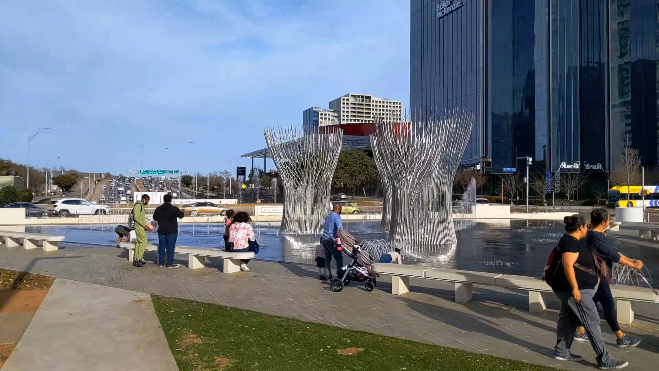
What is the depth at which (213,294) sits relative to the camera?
25.6ft

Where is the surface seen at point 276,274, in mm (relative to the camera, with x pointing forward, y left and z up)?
(9641, 1012, -1685)

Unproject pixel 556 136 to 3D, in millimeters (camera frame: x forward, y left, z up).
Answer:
(58875, -26239, 5633)

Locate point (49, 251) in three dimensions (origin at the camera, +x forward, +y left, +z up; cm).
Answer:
(1328, 731, -171)

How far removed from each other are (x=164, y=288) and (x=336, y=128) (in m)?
11.3

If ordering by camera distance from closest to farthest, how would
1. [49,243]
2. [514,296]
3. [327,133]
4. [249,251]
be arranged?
[514,296]
[249,251]
[49,243]
[327,133]

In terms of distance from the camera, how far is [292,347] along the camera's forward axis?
5125 mm

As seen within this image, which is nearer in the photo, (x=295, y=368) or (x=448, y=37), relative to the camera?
(x=295, y=368)

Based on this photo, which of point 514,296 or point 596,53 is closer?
point 514,296

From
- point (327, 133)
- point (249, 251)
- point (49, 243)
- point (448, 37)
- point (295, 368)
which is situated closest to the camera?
point (295, 368)

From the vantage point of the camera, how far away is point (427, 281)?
8.90 metres

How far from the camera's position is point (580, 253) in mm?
4758

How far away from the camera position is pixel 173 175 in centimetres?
7388

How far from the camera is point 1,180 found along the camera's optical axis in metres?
45.1

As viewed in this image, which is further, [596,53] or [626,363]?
[596,53]

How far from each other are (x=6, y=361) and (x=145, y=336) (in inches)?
50.9

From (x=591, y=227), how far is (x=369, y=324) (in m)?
2.77

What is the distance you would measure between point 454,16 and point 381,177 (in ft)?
192

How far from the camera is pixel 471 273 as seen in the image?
23.5 ft

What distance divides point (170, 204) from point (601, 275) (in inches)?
312

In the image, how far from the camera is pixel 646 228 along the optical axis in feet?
62.4

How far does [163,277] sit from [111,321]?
10.5ft

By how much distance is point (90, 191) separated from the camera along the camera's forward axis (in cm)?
7650
